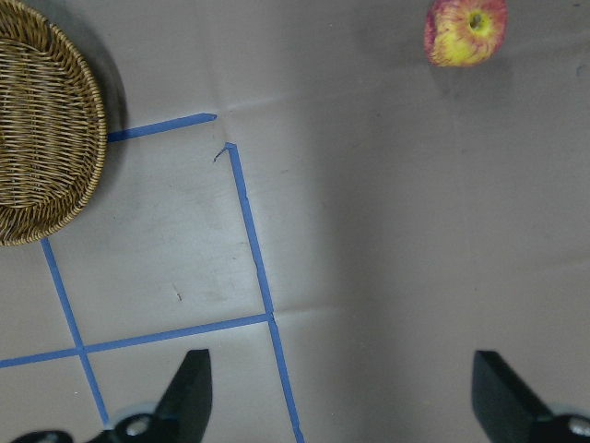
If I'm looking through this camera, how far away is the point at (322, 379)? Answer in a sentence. The depth of the point at (322, 379) is 517 mm.
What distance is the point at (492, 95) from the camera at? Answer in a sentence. The point at (492, 95) is at a depth of 439 mm.
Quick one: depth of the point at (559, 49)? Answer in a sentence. Relative to the camera, the point at (559, 49) sits at a depth of 428 mm.
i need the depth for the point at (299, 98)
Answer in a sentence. The estimated depth of the point at (299, 98) from the camera is 444 mm.
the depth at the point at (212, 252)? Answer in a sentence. From where the picture was taken, the point at (212, 252) is about 485 mm away.
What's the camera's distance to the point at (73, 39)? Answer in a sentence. The depth of the point at (73, 39) is 435 mm.
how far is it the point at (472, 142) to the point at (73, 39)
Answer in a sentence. The distance separating the point at (472, 142) and the point at (73, 39) is roughly 424 mm.
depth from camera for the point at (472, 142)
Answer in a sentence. The distance between the lens and the point at (472, 142) is 450 mm.
